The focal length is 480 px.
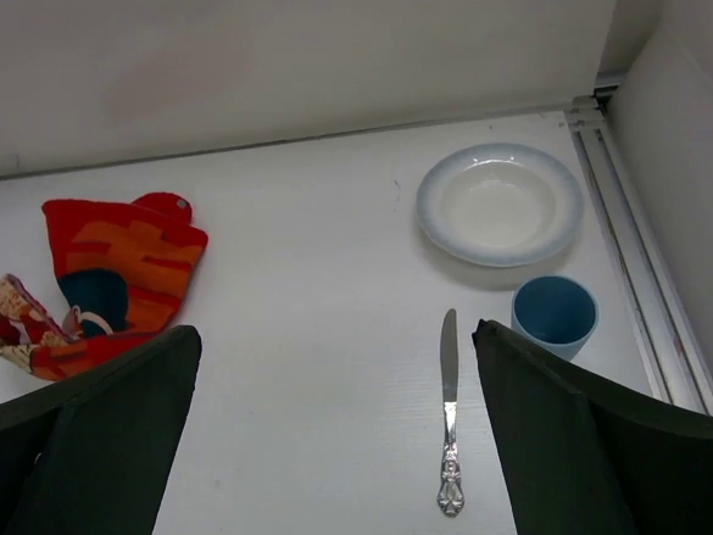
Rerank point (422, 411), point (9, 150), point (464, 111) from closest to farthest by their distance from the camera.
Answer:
point (422, 411) < point (464, 111) < point (9, 150)

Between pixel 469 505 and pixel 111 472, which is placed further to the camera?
pixel 469 505

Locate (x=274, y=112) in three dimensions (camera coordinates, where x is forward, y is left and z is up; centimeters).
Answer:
(78.7, 13.4, 25.3)

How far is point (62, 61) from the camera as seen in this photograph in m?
0.72

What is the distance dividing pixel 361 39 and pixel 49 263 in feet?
1.94

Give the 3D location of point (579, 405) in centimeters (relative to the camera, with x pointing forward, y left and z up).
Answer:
(8.2, -3.8, -2.4)

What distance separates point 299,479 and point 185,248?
0.36 metres

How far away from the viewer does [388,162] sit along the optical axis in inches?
29.19

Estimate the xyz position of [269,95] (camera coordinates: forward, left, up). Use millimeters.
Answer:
(761, 137, 272)

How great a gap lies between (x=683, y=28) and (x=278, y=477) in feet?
2.35

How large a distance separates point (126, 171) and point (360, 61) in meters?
0.46

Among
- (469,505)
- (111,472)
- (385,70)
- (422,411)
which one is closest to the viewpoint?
(111,472)

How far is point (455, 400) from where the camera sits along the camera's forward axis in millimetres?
525

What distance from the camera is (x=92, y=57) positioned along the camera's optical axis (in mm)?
714

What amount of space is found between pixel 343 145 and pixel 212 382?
420 mm

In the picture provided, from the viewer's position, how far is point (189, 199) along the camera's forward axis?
30.59 inches

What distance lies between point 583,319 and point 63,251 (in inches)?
26.50

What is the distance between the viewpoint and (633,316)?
546mm

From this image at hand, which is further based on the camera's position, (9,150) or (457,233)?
(9,150)

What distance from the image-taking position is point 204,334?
62.6 centimetres

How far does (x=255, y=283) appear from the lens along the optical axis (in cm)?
65.9

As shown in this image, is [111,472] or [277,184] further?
[277,184]

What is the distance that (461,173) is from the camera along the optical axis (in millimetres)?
683
